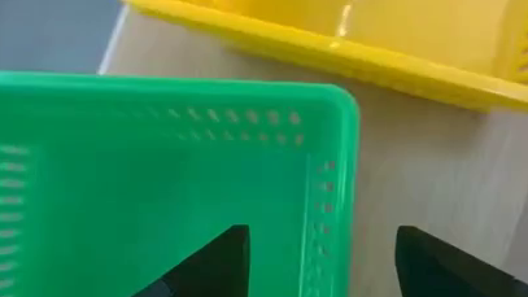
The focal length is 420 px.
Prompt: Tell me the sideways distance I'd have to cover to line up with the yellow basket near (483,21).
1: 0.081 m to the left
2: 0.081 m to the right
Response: 2: 0.081 m to the right

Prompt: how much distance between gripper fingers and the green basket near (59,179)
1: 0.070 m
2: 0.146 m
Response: 2: 0.146 m

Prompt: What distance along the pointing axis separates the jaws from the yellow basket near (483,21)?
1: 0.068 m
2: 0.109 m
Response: 2: 0.109 m

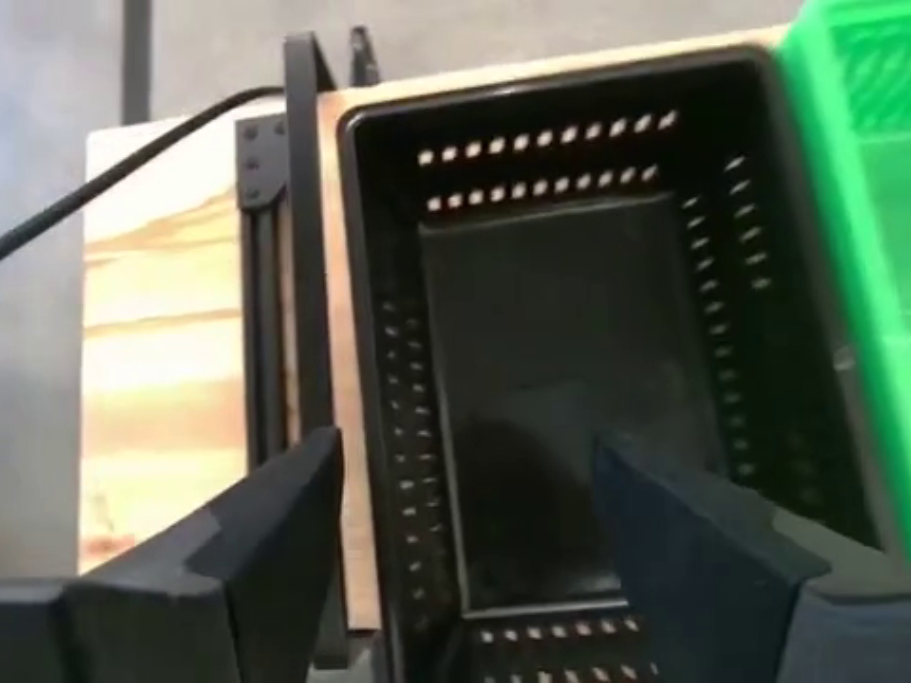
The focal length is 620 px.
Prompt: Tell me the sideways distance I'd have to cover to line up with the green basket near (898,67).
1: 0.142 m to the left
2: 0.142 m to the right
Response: 2: 0.142 m to the right

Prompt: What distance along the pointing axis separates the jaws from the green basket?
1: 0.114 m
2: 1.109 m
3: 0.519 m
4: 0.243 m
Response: 1: 0.114 m

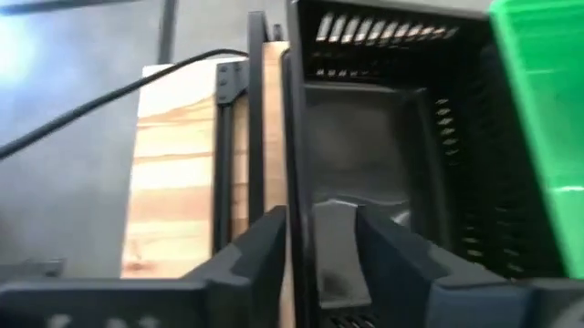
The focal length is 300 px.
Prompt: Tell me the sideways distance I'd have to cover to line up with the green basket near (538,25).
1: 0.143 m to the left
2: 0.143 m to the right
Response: 2: 0.143 m to the right

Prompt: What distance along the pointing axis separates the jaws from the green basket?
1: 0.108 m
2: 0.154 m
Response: 1: 0.108 m

